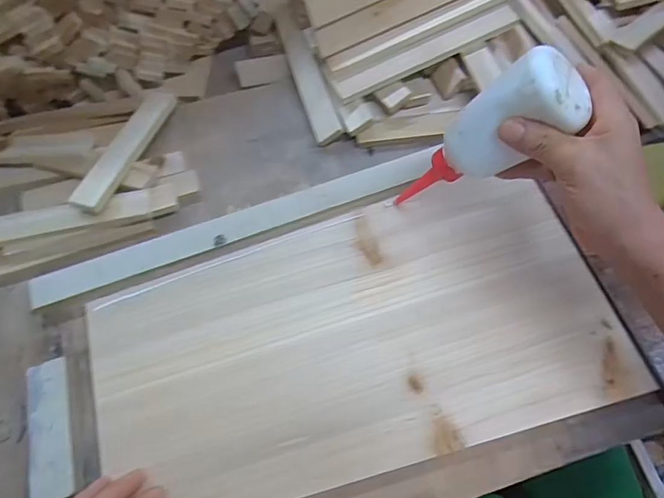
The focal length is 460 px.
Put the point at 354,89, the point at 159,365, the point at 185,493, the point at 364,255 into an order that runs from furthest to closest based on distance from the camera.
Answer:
the point at 354,89, the point at 364,255, the point at 159,365, the point at 185,493

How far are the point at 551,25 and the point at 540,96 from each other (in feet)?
0.907

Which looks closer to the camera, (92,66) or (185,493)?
(185,493)

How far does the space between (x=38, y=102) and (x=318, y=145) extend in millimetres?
319

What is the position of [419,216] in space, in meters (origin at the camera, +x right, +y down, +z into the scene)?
(0.081, -0.030, 0.425)

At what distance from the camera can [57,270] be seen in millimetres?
423

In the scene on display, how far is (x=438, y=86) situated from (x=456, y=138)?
176 millimetres

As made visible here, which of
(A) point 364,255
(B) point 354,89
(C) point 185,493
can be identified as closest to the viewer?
(C) point 185,493

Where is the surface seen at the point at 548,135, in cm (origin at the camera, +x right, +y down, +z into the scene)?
(14.6, -7.6, 30.8)

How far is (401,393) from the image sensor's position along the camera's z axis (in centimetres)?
36.4

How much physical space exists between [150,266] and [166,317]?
0.177 ft

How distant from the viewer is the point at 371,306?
0.389 meters

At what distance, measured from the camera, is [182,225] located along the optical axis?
1.446ft

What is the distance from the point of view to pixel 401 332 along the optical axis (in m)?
0.377

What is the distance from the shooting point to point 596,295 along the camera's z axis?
1.283 ft

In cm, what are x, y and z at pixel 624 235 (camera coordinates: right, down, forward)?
(18.6, -0.9, 28.9)

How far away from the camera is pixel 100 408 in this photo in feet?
1.181

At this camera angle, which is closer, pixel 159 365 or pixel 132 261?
pixel 159 365

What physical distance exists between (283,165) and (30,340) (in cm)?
27.9

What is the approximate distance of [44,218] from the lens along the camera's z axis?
0.418 m

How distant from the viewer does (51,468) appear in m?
0.341

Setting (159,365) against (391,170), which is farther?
(391,170)

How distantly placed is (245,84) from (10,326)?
340 millimetres
